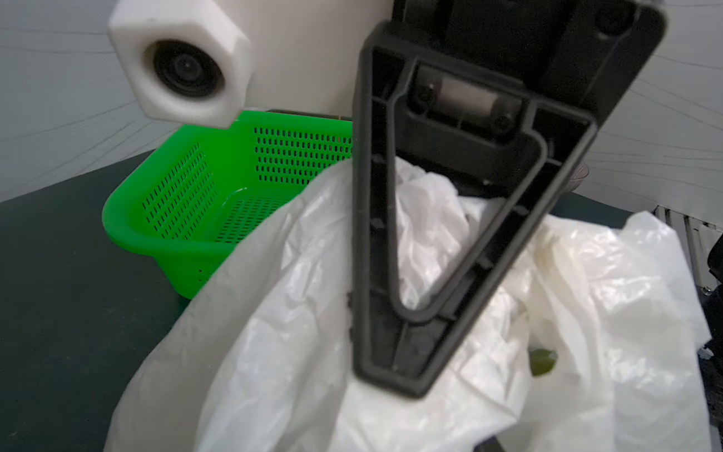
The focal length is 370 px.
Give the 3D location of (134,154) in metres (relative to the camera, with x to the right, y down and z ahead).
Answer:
(-0.339, -0.100, 0.615)

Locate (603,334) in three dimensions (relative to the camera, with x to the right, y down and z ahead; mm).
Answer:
(56, 23, 80)

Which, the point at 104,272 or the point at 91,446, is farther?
the point at 104,272

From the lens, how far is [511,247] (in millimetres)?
75

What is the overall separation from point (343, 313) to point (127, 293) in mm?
382

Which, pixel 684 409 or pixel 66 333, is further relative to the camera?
pixel 66 333

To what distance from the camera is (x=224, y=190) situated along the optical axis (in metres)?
0.49

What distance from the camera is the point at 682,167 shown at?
535mm

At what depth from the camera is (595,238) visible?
0.283ft

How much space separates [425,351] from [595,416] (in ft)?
0.13

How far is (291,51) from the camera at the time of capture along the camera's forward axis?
11.9cm

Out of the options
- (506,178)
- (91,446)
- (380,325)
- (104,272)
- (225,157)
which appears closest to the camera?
(380,325)

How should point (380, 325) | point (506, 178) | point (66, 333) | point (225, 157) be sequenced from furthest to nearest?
point (225, 157) → point (66, 333) → point (506, 178) → point (380, 325)

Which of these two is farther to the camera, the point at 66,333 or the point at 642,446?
the point at 66,333

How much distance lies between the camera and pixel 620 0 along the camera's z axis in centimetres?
7.1

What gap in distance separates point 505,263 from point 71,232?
51.0 cm

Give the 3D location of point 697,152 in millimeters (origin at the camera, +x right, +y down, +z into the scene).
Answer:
(516, -106, 517)

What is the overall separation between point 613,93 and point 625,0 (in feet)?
0.06

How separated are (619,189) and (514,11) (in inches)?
25.87

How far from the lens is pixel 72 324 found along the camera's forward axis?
1.167 feet

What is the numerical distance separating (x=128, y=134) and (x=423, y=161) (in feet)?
2.04

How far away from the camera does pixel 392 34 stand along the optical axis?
95mm

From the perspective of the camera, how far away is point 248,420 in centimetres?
7.2
